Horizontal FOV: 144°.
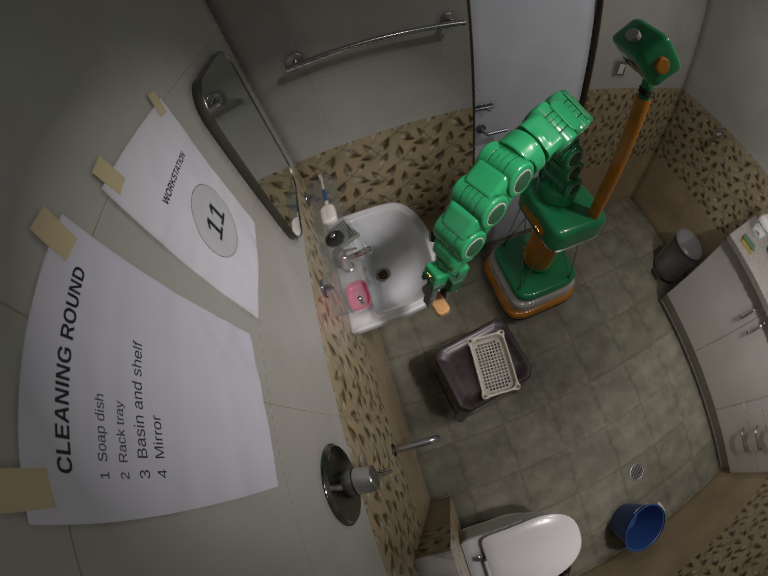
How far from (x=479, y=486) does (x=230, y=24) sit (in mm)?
2209

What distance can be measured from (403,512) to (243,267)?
2.866 feet

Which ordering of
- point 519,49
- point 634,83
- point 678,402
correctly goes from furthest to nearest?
point 678,402, point 634,83, point 519,49

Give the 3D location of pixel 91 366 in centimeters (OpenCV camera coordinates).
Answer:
(-20.2, 5.4, 13.7)

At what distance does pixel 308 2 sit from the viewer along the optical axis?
0.566 meters

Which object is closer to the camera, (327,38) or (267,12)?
(267,12)

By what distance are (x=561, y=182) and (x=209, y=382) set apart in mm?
1152

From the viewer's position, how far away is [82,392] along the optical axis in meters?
0.121

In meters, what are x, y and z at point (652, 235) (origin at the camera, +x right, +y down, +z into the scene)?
(2.138, -0.418, 1.743)

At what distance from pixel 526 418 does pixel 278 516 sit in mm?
1588

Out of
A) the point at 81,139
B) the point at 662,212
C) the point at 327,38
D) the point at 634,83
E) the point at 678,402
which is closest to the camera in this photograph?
the point at 81,139

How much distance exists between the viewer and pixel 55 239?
0.125 m

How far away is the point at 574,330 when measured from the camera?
1.624 m

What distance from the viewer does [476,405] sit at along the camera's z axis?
1.153 metres

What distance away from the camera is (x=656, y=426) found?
3.982 feet

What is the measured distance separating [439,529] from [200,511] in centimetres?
106.5

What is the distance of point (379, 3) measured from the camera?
616 millimetres

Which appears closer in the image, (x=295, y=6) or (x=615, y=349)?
(x=295, y=6)

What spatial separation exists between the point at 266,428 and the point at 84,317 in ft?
0.831

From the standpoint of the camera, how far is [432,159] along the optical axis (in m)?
1.227

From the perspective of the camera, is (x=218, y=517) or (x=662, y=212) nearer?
(x=218, y=517)

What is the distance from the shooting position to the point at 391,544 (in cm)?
56.0

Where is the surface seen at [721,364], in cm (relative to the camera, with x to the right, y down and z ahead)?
(199.3, 45.2, 95.5)
